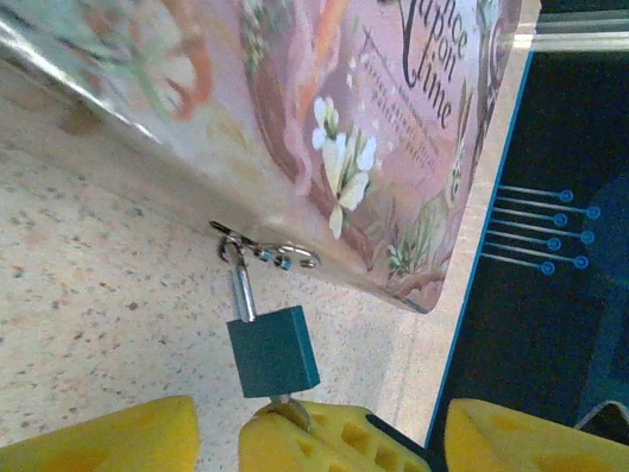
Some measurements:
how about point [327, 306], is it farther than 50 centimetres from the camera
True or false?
false
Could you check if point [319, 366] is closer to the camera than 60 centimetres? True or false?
true
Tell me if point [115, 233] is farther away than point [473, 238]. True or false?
false
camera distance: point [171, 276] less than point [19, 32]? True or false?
false
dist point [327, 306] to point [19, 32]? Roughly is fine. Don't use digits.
twenty-seven centimetres
